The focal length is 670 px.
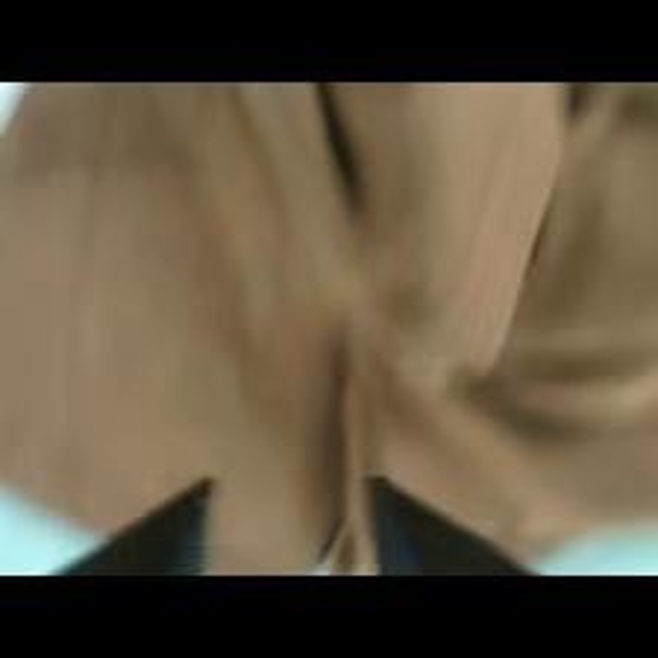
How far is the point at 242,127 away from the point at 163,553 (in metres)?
0.187

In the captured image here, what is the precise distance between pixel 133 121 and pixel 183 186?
0.031 m

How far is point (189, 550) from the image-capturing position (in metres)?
0.163

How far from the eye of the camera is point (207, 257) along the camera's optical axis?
27.6 cm

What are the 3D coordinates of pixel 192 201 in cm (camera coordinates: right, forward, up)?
(-3.8, 27.2, 6.6)

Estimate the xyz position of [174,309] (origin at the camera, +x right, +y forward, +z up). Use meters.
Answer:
(-0.046, 0.277, 0.023)

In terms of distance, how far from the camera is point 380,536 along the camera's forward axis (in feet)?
0.594

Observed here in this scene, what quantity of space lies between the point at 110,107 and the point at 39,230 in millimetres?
56

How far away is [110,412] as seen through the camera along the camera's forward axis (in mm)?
283

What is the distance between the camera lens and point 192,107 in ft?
0.874

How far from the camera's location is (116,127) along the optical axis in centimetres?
26.4

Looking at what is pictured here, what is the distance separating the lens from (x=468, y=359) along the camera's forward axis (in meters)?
0.285

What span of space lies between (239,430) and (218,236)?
0.082 metres

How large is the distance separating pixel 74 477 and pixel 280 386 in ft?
0.314

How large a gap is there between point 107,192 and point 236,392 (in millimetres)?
96

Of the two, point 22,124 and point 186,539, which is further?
point 22,124

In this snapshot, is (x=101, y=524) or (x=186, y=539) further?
(x=101, y=524)

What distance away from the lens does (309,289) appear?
11.18 inches

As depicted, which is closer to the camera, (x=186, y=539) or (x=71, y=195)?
(x=186, y=539)

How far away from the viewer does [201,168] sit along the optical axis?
0.270 meters

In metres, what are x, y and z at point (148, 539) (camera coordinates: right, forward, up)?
(-0.030, 0.147, -0.038)
